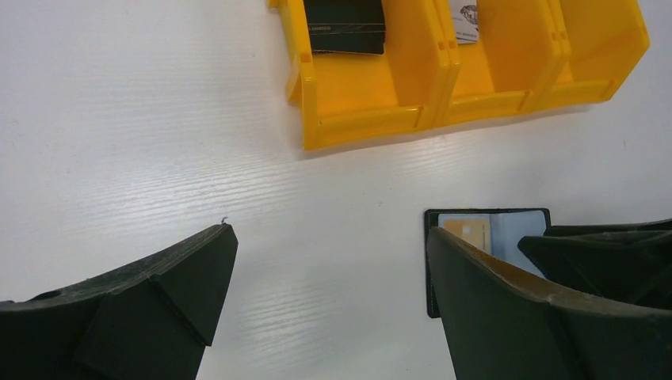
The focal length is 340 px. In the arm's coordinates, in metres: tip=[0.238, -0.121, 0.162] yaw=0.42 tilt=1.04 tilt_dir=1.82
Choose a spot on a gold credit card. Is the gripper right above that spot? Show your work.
Gold credit card: at (470, 229)
Where the gripper would land: (287, 234)
Gap right in the picture ≈ 0.181 m
Gap up in the picture ≈ 0.007 m
Picture right, in the arm's axes = (cos(yaw), sin(yaw)) = (cos(0.42), sin(0.42)) = (0.913, 0.408)
Picture up, in the arm's axes = (-sin(yaw), cos(yaw)) = (-0.408, 0.913)
Move = gap right · picture right + gap up · picture up = 0.181 · (0.913, 0.408) + 0.007 · (-0.408, 0.913) = (0.162, 0.080) m
Goal = tip + move = (0.238, -0.121) + (0.162, 0.080) = (0.400, -0.041) m
Distance to move = √(0.162² + 0.080²) = 0.181 m
Lined up (within 0.02 m)? 0.181 ≥ 0.02, so no
